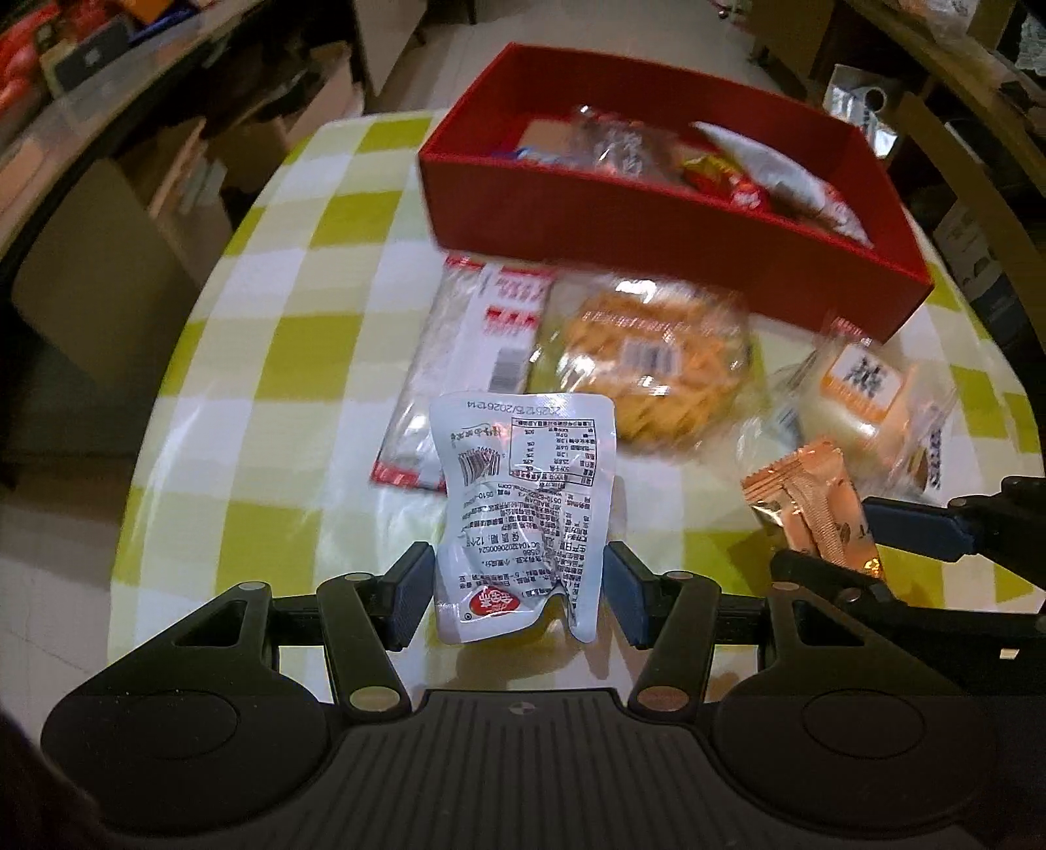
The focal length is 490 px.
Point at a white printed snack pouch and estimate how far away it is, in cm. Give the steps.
Pixel: (528, 464)
Edge pixels: (522, 395), (525, 626)
Span in pixels = sqrt((525 - 522)^2 + (626 - 395)^2) = 231 px
Real span: about 7.6 cm
Depth = focal length * real span / span in pixels = 490 * 7.6 / 231 = 16.1 cm
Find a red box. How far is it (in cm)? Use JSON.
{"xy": [488, 204], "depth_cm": 23.1}
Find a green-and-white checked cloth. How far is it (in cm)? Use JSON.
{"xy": [292, 358], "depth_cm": 24.3}
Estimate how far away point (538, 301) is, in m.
0.25
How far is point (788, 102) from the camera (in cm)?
25.6
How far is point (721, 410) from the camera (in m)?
0.21
